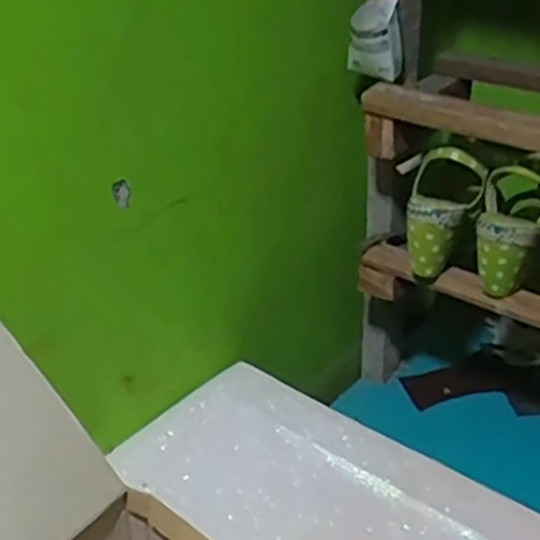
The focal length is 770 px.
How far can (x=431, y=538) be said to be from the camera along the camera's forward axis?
690 millimetres

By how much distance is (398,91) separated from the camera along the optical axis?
0.85 metres

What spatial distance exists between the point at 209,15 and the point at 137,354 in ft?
1.15

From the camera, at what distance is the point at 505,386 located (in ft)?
3.54

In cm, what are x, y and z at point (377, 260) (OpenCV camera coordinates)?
(13.0, -1.1, 93.1)

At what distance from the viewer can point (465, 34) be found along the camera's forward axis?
110.2 cm

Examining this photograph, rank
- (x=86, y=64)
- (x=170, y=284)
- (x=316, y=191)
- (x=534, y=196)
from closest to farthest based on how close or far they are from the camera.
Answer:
(x=86, y=64)
(x=170, y=284)
(x=534, y=196)
(x=316, y=191)

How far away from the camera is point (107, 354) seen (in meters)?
0.77

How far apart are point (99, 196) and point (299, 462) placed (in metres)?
0.33

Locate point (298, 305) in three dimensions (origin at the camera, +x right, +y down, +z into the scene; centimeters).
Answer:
(3.9, 4.9, 105.8)

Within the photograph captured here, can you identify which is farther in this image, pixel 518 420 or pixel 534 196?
pixel 518 420

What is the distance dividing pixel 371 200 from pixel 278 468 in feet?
1.25

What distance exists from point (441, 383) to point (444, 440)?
0.12 metres

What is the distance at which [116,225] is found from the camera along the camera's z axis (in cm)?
72.7

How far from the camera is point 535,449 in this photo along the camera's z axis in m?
0.97

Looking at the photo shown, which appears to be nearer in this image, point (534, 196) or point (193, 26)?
point (193, 26)

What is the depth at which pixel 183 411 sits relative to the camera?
84.5 centimetres

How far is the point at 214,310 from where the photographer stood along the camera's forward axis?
93.2 cm

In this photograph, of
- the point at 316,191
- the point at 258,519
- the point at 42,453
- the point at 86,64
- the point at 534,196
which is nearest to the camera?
the point at 42,453

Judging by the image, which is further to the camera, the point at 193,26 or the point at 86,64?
the point at 193,26

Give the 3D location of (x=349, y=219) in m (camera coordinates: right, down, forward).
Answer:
(0.111, -0.071, 1.073)

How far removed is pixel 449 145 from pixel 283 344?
1.313 ft

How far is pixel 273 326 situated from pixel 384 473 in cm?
33.6
